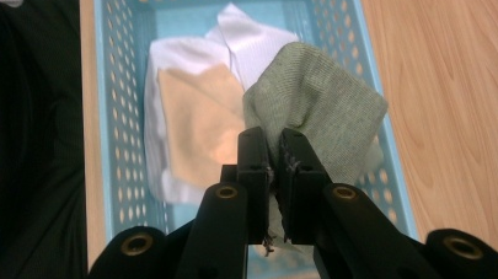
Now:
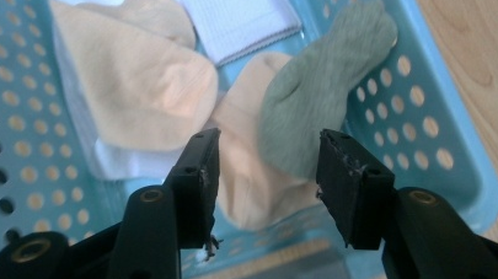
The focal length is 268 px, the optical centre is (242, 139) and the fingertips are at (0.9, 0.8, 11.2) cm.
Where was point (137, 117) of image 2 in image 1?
[199, 163]
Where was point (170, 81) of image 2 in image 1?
[225, 141]
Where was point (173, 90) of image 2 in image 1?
[226, 147]
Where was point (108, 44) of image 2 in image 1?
[191, 108]
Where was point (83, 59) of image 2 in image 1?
[173, 115]
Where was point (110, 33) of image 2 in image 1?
[194, 101]
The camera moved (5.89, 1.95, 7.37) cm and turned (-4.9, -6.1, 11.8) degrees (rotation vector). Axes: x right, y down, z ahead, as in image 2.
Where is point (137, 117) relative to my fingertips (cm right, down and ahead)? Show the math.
Same point in image 1: (199, 163)
Lens distortion: small
Corrected for the turn = (199, 163) rotated by (4.9, 6.1, -11.8) degrees = (231, 145)
Shift in x = 231 - 137 = 94 px
Pixels from centre = 231 - 242 = -11 px
Depth = (focal length · move right - pixels from centre · move ahead) / shift = (268 · 5.89 - (-11) · 7.37) / 94 = (1578.52 - (-81.07)) / 94 = 1659.59 / 94 = 17.7 cm
Right of the camera = (x - centre x) · depth / focal length = (137 - 242) · 17.7 / 268 = -6.9 cm
Down from the camera = (y - centre y) · depth / focal length = (117 - 139) · 17.7 / 268 = -1.5 cm
Offset = (right, down, depth) - fingertips = (-6.9, -1.5, 17.7) - (0.9, 0.8, 11.2) = (-7.8, -2.3, 6.5) cm
Is that point where the fingertips would close? no
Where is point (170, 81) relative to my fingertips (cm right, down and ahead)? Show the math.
Same point in image 1: (225, 141)
Lens distortion: small
Corrected for the turn = (225, 141) rotated by (4.9, 6.1, -11.8) degrees = (252, 119)
Shift in x = 252 - 170 = 82 px
Pixels from centre = 252 - 242 = 10 px
Depth = (focal length · move right - pixels from centre · move ahead) / shift = (268 · 5.89 - 10 · 7.37) / 82 = (1578.52 - 73.7) / 82 = 1504.82 / 82 = 18.4 cm
Right of the camera = (x - centre x) · depth / focal length = (170 - 242) · 18.4 / 268 = -4.9 cm
Down from the camera = (y - centre y) · depth / focal length = (81 - 139) · 18.4 / 268 = -4.0 cm
Offset = (right, down, depth) - fingertips = (-4.9, -4.0, 18.4) - (0.9, 0.8, 11.2) = (-5.8, -4.8, 7.2) cm
Is that point where the fingertips would close? no
